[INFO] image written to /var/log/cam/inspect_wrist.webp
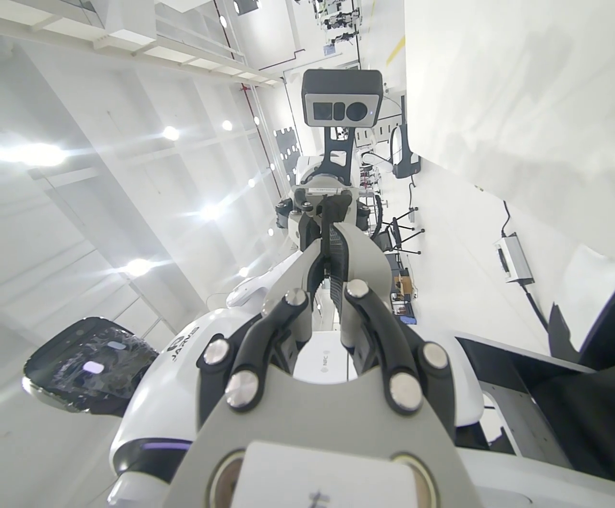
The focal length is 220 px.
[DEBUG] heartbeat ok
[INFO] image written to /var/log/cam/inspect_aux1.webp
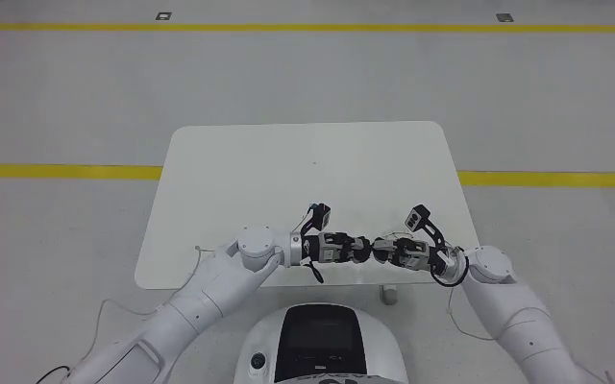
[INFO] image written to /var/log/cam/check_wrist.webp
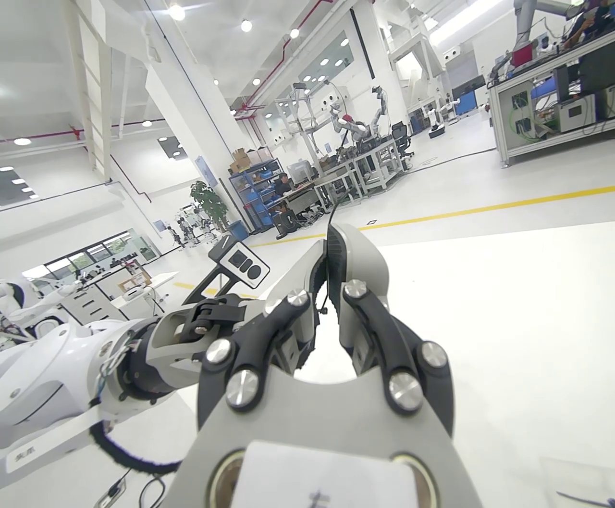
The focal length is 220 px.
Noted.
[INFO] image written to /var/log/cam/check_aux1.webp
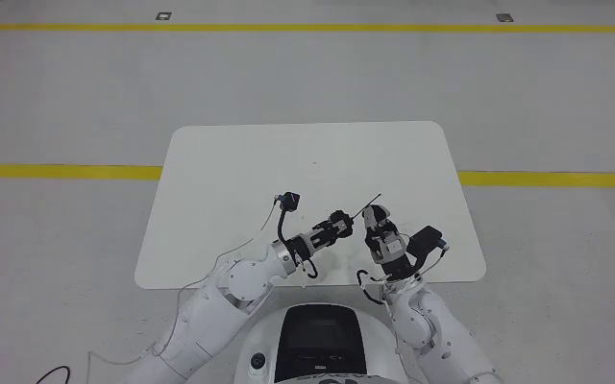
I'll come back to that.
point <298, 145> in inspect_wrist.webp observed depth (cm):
691
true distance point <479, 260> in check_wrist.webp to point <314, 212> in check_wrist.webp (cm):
366
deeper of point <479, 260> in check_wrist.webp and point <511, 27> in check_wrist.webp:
point <511, 27> in check_wrist.webp
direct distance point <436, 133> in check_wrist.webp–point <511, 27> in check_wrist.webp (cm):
210
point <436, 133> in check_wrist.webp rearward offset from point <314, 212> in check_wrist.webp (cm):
150
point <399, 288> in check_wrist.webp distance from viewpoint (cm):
49
